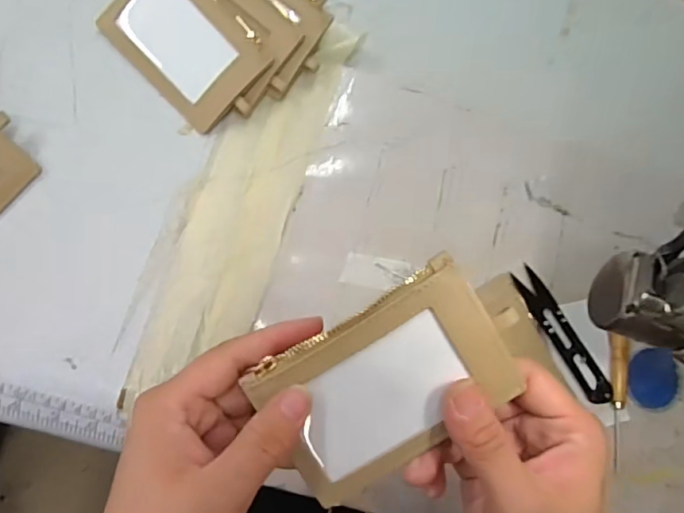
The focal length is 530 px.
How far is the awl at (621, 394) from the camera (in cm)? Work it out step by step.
Endpoints: (613, 334), (617, 470)
Physical size ≈ 10.5 cm
Size in pixels = √((617 − 613)² + (470 − 334)²) = 136 px
Depth = focal length × physical size ÷ size in pixels = 530 × 10.5 ÷ 136 = 40.9 cm
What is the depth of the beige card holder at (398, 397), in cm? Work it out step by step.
Endpoints: (293, 463), (500, 333)
Physical size ≈ 11.0 cm
Size in pixels = √((500 − 293)² + (463 − 333)²) = 244 px
Depth = focal length × physical size ÷ size in pixels = 530 × 11.0 ÷ 244 = 23.9 cm
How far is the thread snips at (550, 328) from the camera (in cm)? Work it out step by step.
Endpoints: (524, 265), (614, 403)
Physical size ≈ 12.7 cm
Size in pixels = √((614 − 524)² + (403 − 265)²) = 165 px
Depth = focal length × physical size ÷ size in pixels = 530 × 12.7 ÷ 165 = 40.8 cm
